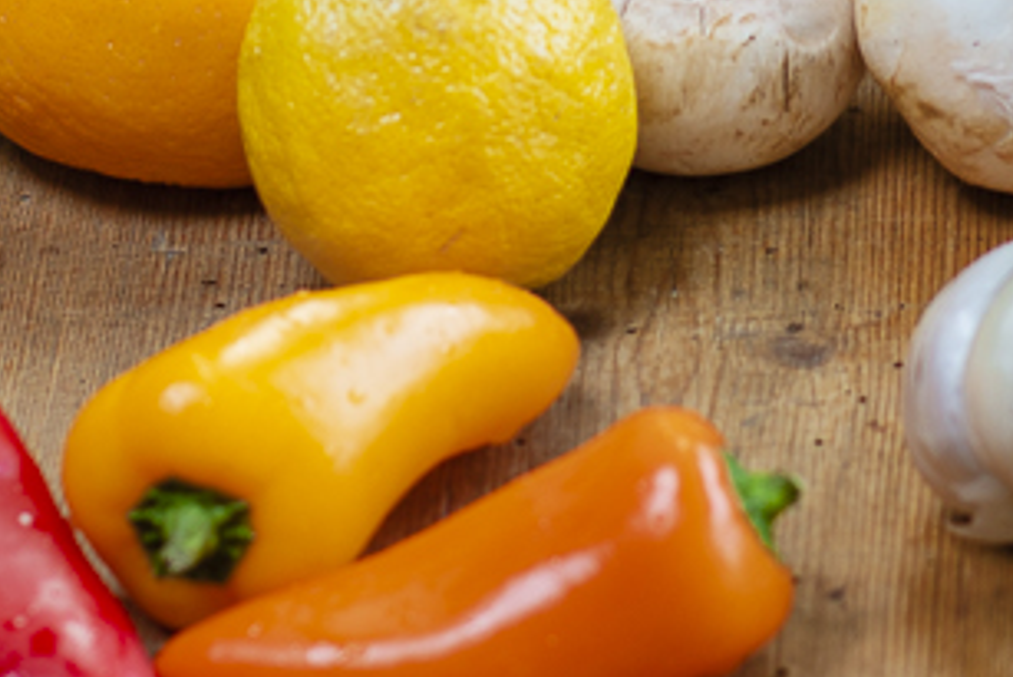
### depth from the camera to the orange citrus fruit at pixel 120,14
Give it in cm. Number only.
70.5

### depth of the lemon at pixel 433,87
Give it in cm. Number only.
67.4

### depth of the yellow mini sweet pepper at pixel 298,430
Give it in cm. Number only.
64.5

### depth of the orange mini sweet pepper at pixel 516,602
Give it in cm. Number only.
63.2

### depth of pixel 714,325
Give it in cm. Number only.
69.6

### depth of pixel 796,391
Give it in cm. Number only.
68.4

